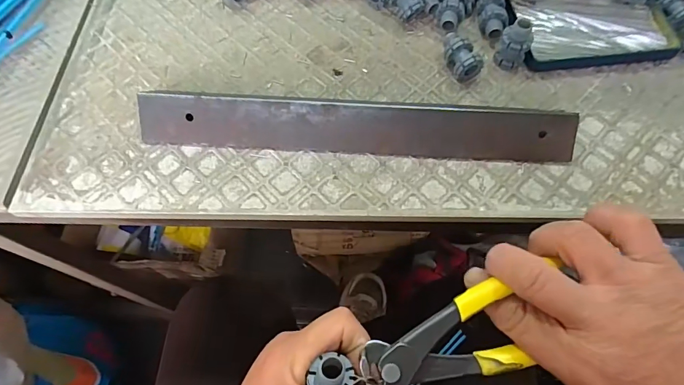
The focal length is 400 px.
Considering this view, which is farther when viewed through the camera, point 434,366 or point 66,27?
point 66,27

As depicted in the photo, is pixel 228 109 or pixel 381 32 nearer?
pixel 228 109

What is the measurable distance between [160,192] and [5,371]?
17.40 inches

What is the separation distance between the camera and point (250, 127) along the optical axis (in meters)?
0.299

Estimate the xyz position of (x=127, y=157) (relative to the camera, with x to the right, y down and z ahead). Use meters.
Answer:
(-0.158, -0.026, 0.302)

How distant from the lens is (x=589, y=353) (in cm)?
18.0

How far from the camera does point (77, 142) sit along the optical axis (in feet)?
1.016

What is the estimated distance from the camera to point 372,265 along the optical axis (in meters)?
1.031

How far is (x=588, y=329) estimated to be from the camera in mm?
181

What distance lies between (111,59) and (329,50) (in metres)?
0.184

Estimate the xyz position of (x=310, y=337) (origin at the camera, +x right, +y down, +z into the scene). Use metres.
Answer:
(-0.017, 0.080, 0.218)

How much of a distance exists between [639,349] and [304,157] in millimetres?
226

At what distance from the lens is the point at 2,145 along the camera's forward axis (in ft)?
1.004

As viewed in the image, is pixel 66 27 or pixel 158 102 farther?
pixel 66 27

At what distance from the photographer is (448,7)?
0.342 m

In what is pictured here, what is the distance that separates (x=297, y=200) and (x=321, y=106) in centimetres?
7.0

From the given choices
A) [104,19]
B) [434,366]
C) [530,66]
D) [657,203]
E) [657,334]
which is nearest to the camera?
[657,334]

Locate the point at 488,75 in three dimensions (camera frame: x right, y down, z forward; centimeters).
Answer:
(12.2, -9.7, 33.3)

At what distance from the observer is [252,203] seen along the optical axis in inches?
11.23

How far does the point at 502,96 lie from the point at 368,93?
0.357ft

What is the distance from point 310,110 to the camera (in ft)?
0.958

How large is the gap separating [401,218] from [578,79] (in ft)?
0.646

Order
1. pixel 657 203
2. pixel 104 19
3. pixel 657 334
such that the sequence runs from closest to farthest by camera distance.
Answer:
pixel 657 334
pixel 657 203
pixel 104 19
